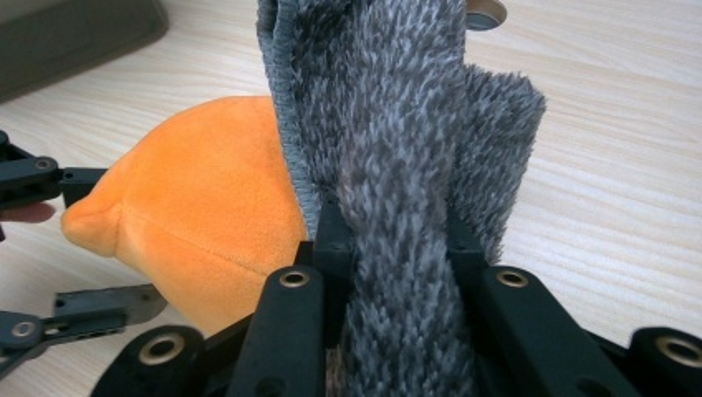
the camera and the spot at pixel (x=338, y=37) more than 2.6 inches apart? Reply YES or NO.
YES
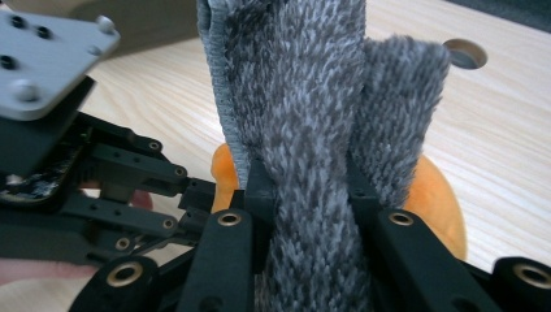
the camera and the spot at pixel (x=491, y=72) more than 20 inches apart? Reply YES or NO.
NO
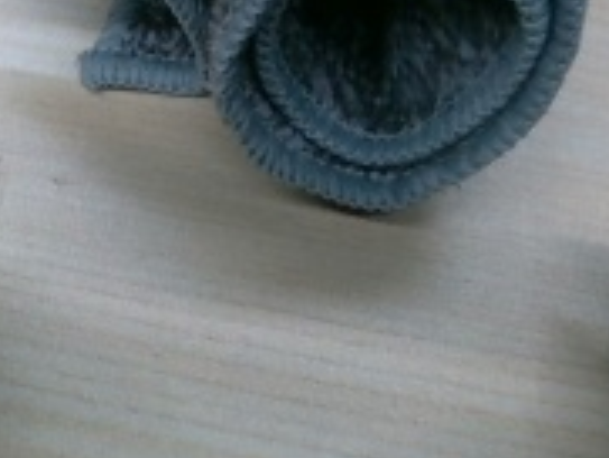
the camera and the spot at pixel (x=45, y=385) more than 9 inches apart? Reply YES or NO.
NO
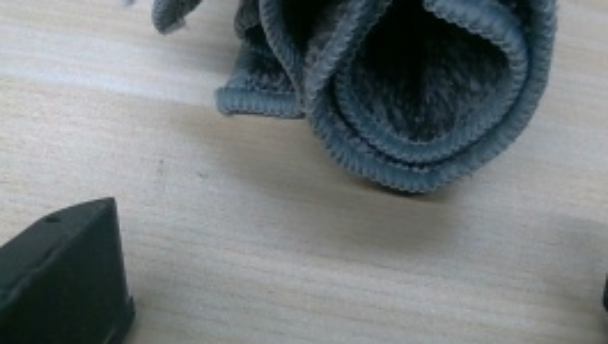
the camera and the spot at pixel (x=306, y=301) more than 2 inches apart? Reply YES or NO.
YES
